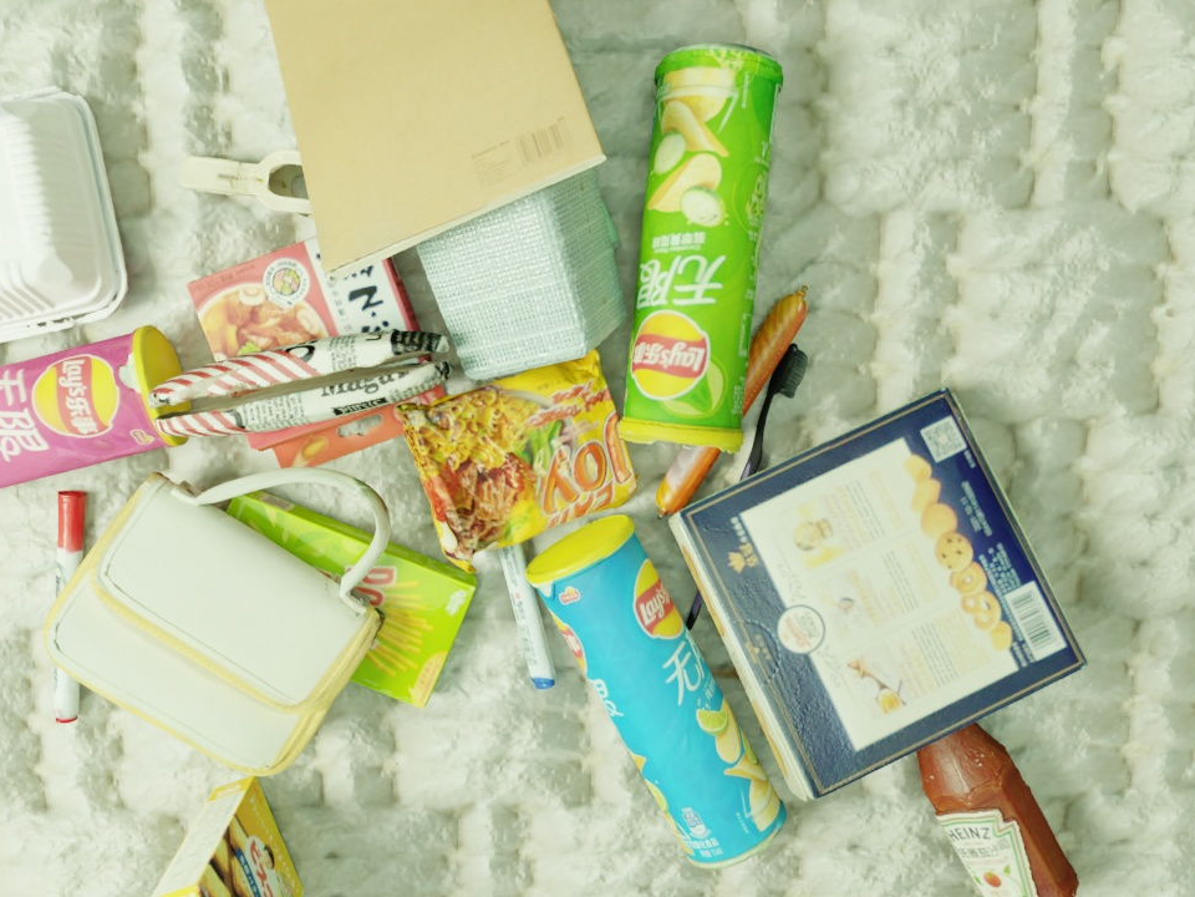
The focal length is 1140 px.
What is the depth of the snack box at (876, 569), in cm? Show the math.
Opposite edges: (733, 667), (1021, 529)
True size parallel to the image plane ≈ 18.6 cm
Size in pixels = √((1021 − 733)² + (667 − 529)²) = 319 px
Depth = focal length × true size / size in pixels = 1140 × 18.6 / 319 = 66.5 cm
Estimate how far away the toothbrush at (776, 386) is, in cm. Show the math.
Opposite edges: (801, 351), (686, 617)
True size parallel to the image plane ≈ 17.8 cm
Size in pixels = √((801 − 686)² + (617 − 351)²) = 290 px
Depth = focal length × true size / size in pixels = 1140 × 17.8 / 290 = 70.0 cm
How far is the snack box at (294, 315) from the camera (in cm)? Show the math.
Opposite edges: (282, 248), (357, 450)
True size parallel to the image plane ≈ 12.6 cm
Size in pixels = √((357 − 282)² + (450 − 248)²) = 215 px
Depth = focal length × true size / size in pixels = 1140 × 12.6 / 215 = 66.8 cm
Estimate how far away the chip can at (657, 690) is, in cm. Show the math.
Opposite edges: (570, 534), (744, 860)
True size parallel to the image plane ≈ 22.3 cm
Size in pixels = √((744 − 570)² + (860 − 534)²) = 370 px
Depth = focal length × true size / size in pixels = 1140 × 22.3 / 370 = 68.7 cm
